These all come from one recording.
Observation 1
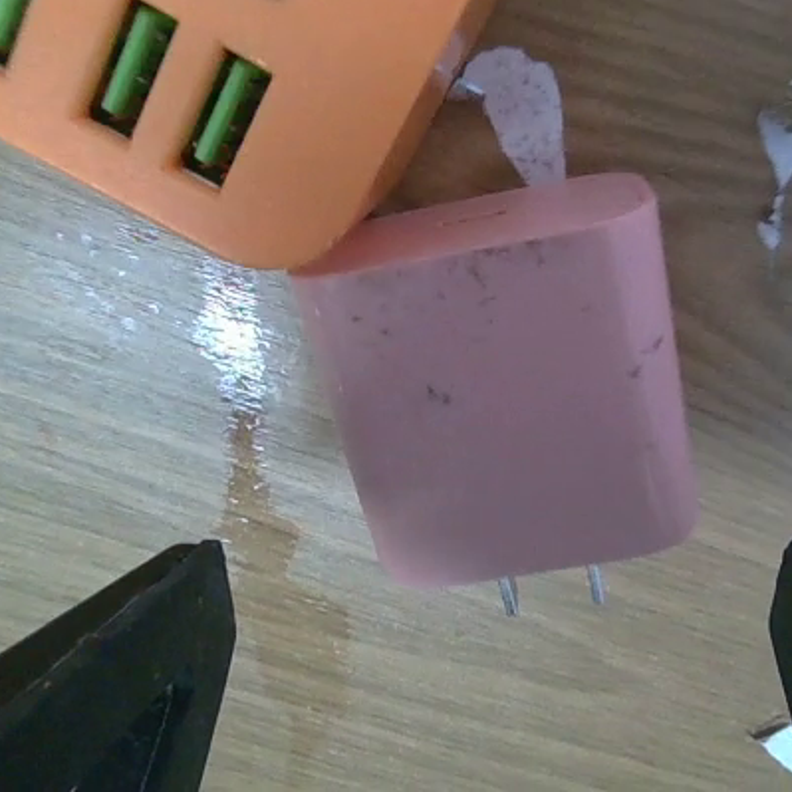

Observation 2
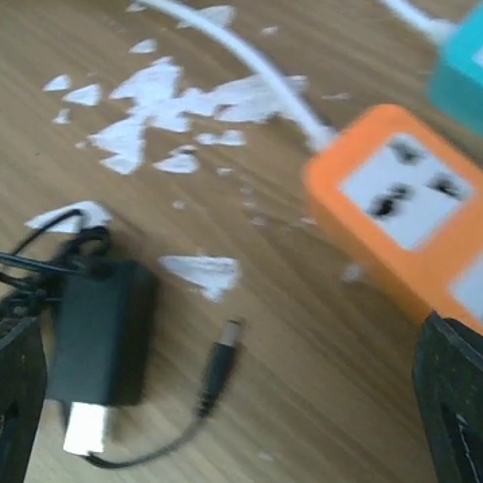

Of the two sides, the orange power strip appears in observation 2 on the right.
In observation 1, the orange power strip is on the left.
